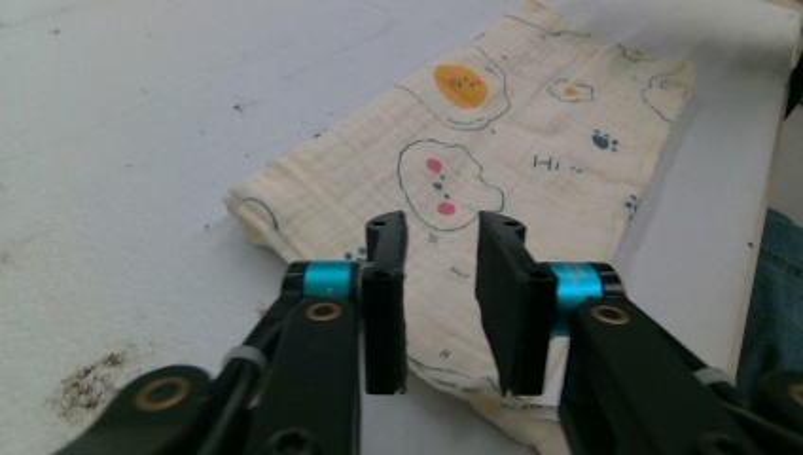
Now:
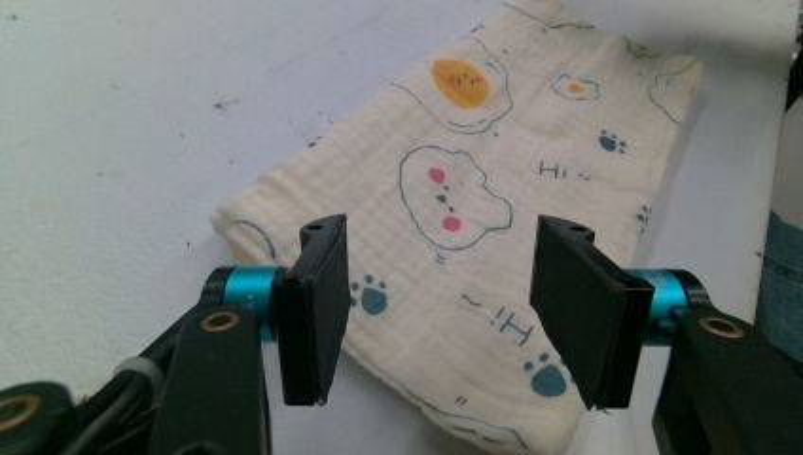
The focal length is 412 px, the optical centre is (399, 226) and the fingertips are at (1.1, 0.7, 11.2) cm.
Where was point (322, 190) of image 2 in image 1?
[324, 173]
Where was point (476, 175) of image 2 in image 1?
[472, 167]
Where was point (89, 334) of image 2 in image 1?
[117, 302]
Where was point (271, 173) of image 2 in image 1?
[278, 159]
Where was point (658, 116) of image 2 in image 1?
[650, 116]
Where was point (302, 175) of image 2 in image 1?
[305, 160]
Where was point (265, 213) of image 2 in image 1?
[270, 191]
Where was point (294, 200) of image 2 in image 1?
[297, 180]
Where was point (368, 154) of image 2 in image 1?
[369, 144]
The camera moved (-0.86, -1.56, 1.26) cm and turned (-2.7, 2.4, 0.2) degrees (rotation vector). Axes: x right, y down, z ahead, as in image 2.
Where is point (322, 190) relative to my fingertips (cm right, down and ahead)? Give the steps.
In image 1: (324, 173)
Lens distortion: small
Corrected for the turn = (324, 173) rotated by (2.7, -2.4, -0.2) degrees = (305, 153)
Shift in y = 153 − 190 = -37 px
Pixels from centre = 153 − 226 = -73 px
Depth = (focal length × move down − pixels from centre × move ahead) / shift = (412 × (-1.56) − (-73) × 1.26) / (-37) = (-642.72 − (-91.98)) / (-37) = -550.74 / (-37) = 14.9 cm
Right of the camera = (x − centre x) × depth / focal length = (322 − 399) × 14.9 / 412 = -2.8 cm
Down from the camera = (y − centre y) × depth / focal length = (190 − 226) × 14.9 / 412 = -1.3 cm
From the fingertips = (right, down, depth) − fingertips = (-2.8, -1.3, 14.9) − (1.1, 0.7, 11.2) = (-3.9, -2.0, 3.7) cm
Between the fingers? no
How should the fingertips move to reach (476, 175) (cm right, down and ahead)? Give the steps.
In image 1: (472, 167)
Lens distortion: small
Corrected for the turn = (472, 167) rotated by (2.7, -2.4, -0.2) degrees = (455, 147)
Shift in y = 147 − 175 = -28 px
Pixels from centre = 147 − 226 = -79 px
Depth = (focal length × move down − pixels from centre × move ahead) / shift = (412 × (-1.56) − (-79) × 1.26) / (-28) = (-642.72 − (-99.54)) / (-28) = -543.18 / (-28) = 19.4 cm
Right of the camera = (x − centre x) × depth / focal length = (476 − 399) × 19.4 / 412 = 3.6 cm
Down from the camera = (y − centre y) × depth / focal length = (175 − 226) × 19.4 / 412 = -2.4 cm
From the fingertips = (right, down, depth) − fingertips = (3.6, -2.4, 19.4) − (1.1, 0.7, 11.2) = (2.5, -3.1, 8.2) cm
Between the fingers? no
